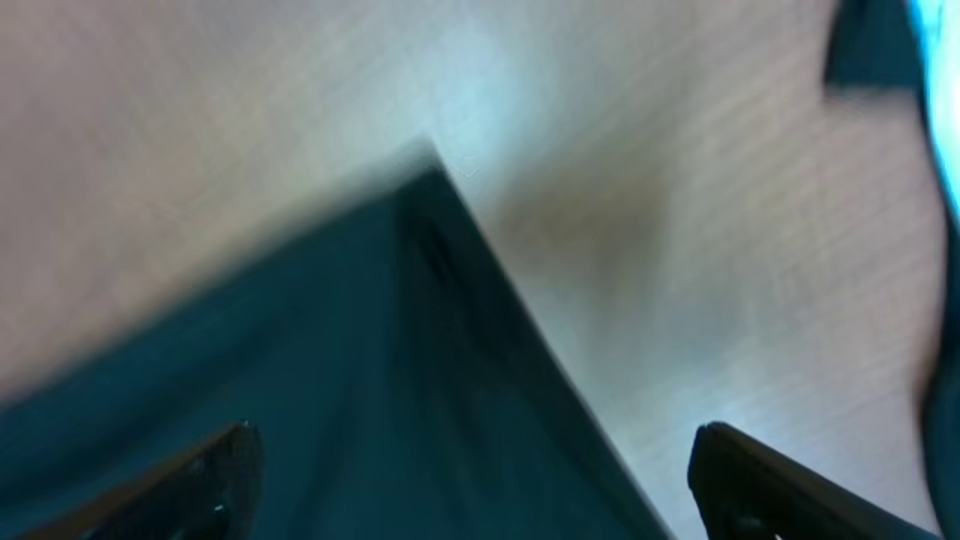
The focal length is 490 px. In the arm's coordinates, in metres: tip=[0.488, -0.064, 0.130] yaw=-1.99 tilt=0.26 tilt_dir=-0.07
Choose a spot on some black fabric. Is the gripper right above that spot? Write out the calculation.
Black fabric: pixel (362, 345)
Where the gripper would land: (503, 288)
Gap right in the image ≈ -0.069 m
Gap up in the image ≈ -0.031 m
Image right, in the arm's axes = (cos(yaw), sin(yaw)) = (cos(-1.99), sin(-1.99)) = (-0.407, -0.913)
Image up, in the arm's axes = (-sin(yaw), cos(yaw)) = (0.913, -0.407)
Move = gap right * image right + gap up * image up = -0.069 * (-0.407, -0.913) + (-0.031) * (0.913, -0.407) = (0.000, 0.076) m
Goal = tip + move = (0.488, -0.064) + (0.000, 0.076) = (0.488, 0.012) m
Distance to move = sqrt(0.000^2 + 0.076^2) = 0.076 m
Lined up (within 0.02 m)? 0.076 >= 0.02, so no
